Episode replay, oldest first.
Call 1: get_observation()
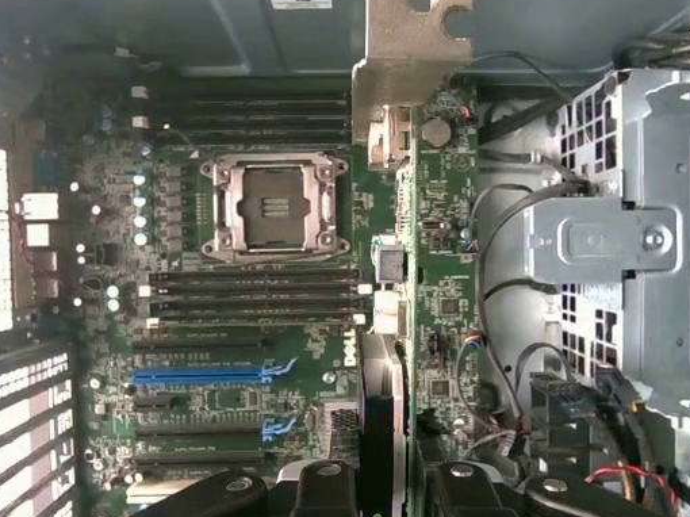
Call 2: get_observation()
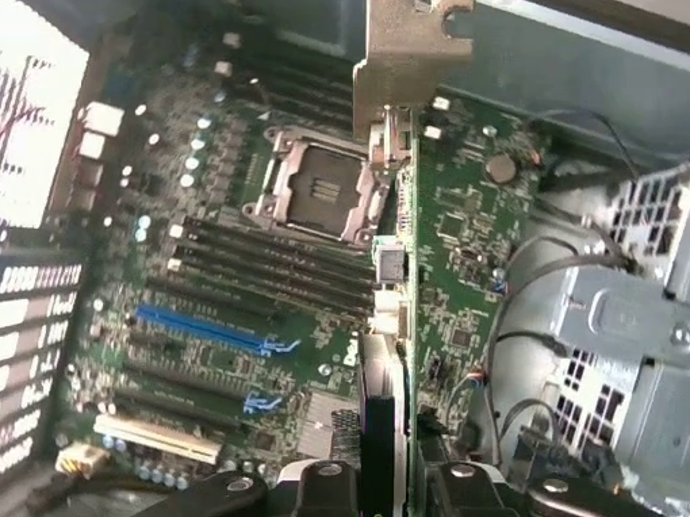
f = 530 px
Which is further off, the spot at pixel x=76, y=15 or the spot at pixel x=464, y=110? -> spot at pixel x=464, y=110
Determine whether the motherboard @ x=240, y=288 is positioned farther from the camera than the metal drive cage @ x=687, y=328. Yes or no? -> Yes
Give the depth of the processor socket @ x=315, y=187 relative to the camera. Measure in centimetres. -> 37.4
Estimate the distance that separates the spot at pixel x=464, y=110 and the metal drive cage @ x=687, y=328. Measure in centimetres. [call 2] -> 19.9
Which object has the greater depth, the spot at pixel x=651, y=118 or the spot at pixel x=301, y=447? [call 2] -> spot at pixel x=301, y=447
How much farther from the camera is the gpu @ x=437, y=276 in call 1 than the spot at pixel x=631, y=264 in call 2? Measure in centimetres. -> 5.8
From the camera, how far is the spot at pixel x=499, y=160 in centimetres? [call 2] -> 37.1
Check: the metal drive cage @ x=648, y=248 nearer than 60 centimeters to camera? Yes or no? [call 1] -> Yes
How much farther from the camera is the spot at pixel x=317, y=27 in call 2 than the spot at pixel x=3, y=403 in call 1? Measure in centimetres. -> 4.7
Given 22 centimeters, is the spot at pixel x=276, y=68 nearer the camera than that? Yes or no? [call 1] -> No
